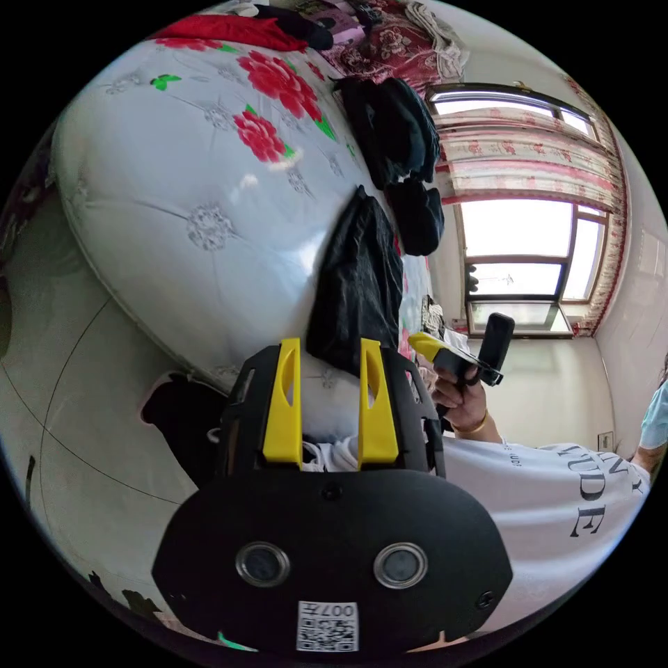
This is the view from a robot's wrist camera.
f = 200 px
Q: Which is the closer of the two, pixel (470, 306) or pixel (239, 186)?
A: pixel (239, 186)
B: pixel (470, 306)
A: A: pixel (239, 186)
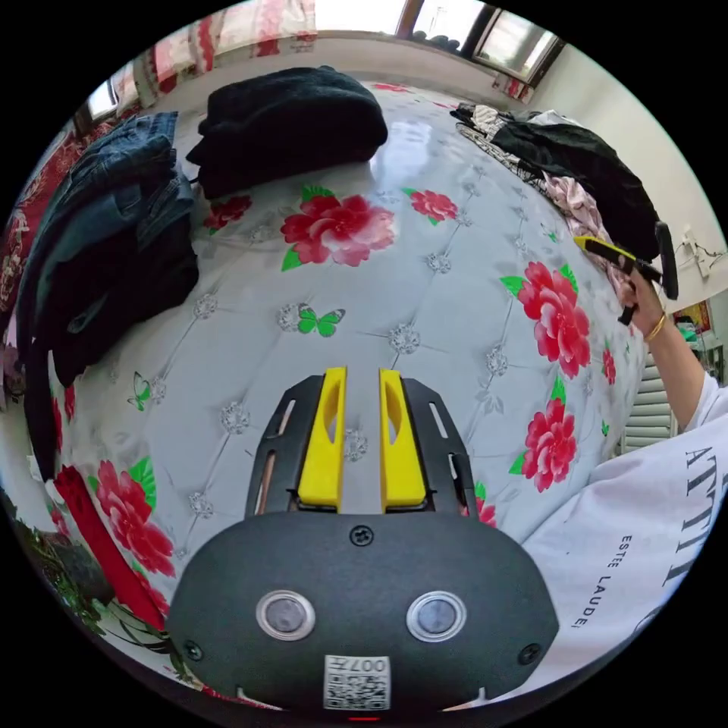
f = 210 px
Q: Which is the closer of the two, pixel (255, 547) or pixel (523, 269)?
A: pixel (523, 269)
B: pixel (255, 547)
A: B: pixel (255, 547)
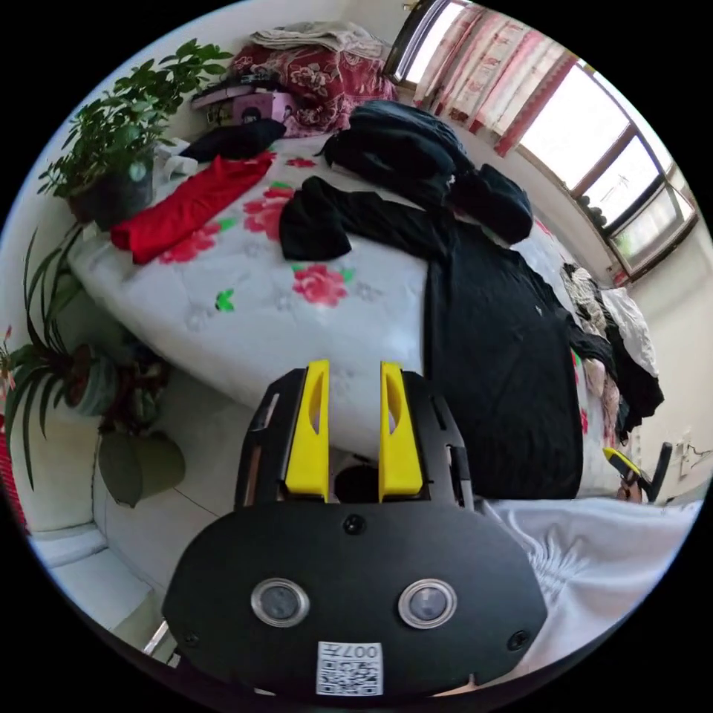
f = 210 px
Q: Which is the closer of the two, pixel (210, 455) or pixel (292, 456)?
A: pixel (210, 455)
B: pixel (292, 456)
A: B: pixel (292, 456)
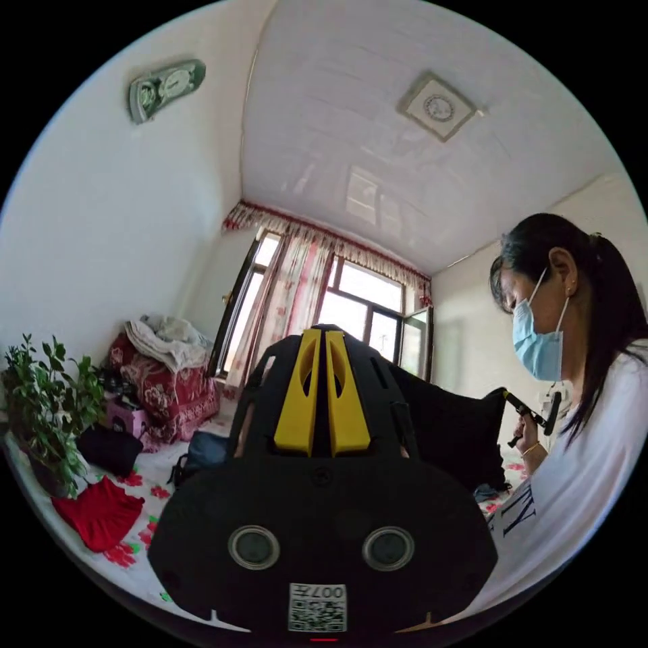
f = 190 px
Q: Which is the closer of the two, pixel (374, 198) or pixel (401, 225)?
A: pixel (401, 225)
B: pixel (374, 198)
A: B: pixel (374, 198)
